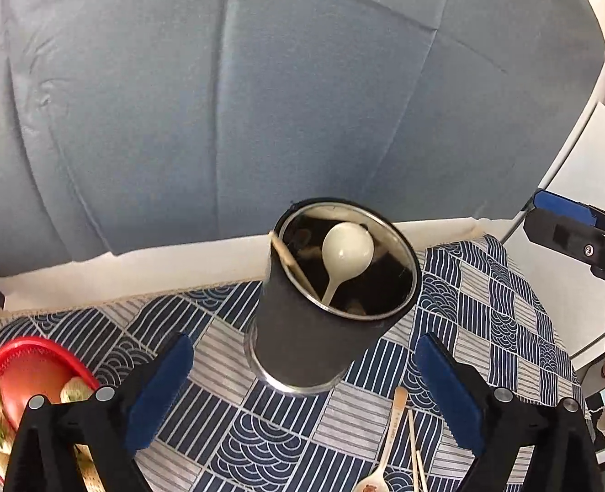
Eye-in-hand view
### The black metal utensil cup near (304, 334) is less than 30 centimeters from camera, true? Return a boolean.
true

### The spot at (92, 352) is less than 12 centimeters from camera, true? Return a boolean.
false

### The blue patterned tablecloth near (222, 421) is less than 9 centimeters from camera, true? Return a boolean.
false

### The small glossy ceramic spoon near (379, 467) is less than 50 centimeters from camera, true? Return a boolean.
true

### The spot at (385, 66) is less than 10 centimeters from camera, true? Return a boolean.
false

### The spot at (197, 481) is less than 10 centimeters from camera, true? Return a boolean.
false

